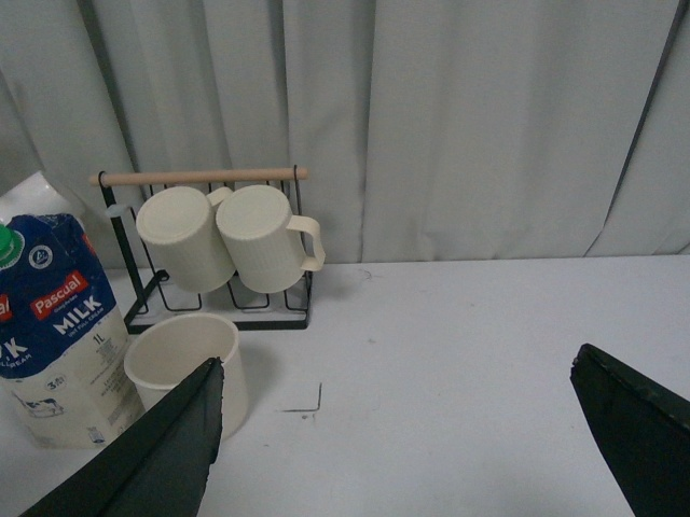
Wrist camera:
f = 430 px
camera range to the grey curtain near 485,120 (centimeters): 51.4
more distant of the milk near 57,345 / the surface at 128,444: milk near 57,345
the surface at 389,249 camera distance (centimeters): 63.1
